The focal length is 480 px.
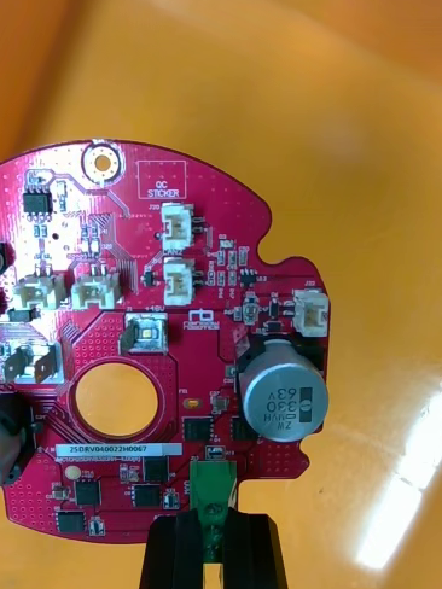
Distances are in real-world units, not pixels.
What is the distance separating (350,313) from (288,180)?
6.1 cm

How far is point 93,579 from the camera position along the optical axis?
0.678 feet

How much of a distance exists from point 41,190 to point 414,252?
0.16m

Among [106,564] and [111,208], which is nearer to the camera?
[111,208]

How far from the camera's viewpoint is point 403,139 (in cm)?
19.4

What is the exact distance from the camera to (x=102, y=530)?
0.12m

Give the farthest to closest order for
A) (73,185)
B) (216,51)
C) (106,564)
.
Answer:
(106,564) → (216,51) → (73,185)

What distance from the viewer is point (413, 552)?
0.22m

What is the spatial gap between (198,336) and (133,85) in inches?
4.80

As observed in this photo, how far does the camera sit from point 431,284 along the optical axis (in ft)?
0.67

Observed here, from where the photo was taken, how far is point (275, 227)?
0.639 ft

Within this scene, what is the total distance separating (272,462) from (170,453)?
0.03 m

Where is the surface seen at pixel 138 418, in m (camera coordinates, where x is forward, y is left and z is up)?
(0.199, 0.035, -0.052)

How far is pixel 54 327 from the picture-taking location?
105 millimetres

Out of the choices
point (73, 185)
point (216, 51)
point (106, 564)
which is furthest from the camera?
point (106, 564)

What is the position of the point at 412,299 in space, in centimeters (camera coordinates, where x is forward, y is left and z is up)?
(20.3, -8.2, -0.2)

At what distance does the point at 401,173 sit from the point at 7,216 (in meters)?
0.16

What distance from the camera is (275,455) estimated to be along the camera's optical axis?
0.377ft

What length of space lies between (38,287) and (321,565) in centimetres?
19.1

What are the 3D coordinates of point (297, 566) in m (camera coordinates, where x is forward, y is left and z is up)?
(0.215, -0.035, -0.126)

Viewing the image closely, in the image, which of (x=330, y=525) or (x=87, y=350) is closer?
(x=87, y=350)

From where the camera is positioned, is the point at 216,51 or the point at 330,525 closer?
the point at 216,51

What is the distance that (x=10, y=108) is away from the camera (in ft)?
0.56
